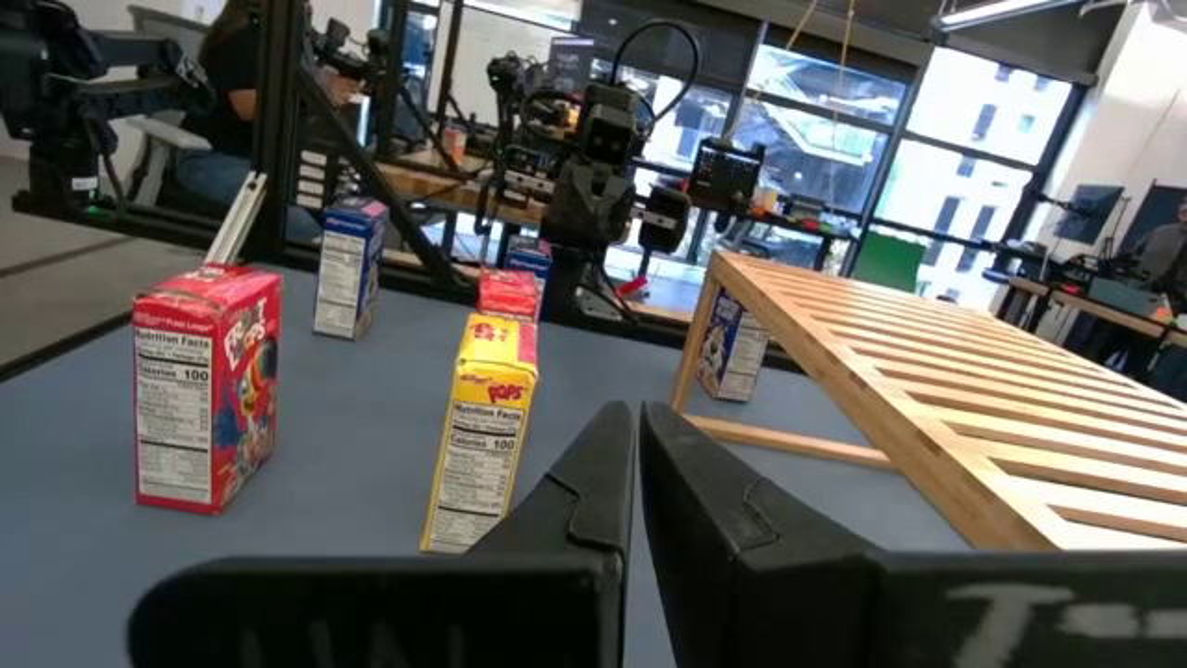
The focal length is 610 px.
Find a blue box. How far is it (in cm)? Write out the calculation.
Pixel: (357, 216)
Endpoints: (321, 263), (376, 271)
Size in pixels = sqrt((376 - 321)^2 + (271 - 263)^2) = 56 px
Actual size ≈ 4.6 cm
Depth = focal length * actual size / size in pixels = 610 * 4.6 / 56 = 50.1 cm
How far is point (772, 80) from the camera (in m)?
3.647
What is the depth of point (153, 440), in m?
0.278
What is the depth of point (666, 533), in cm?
8.3
